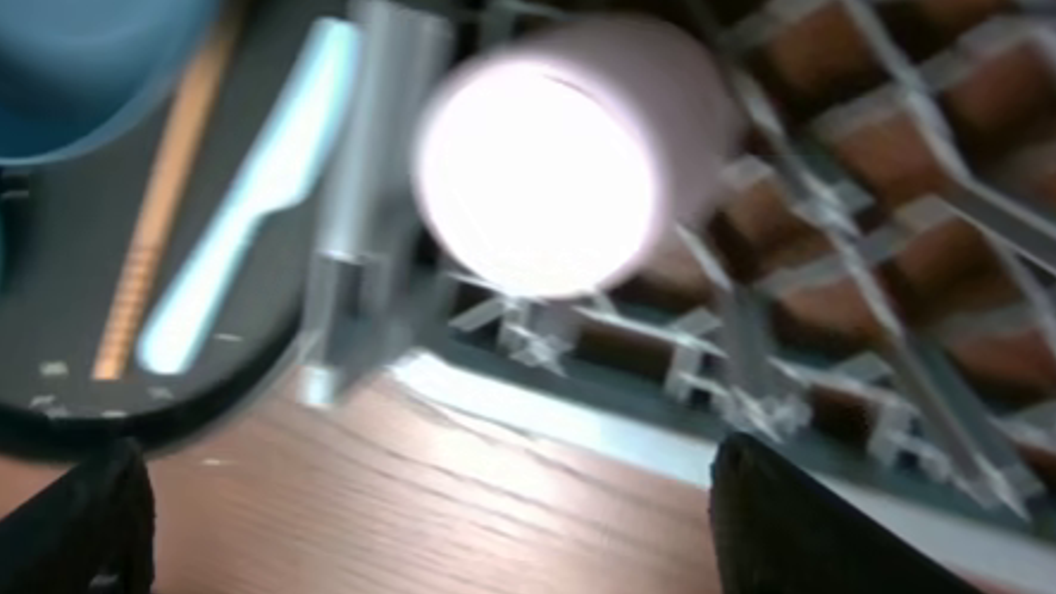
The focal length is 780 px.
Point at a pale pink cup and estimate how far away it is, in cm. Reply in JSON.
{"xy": [578, 137], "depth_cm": 16.5}
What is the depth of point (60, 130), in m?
0.29
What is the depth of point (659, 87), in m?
0.18
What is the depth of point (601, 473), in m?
0.30
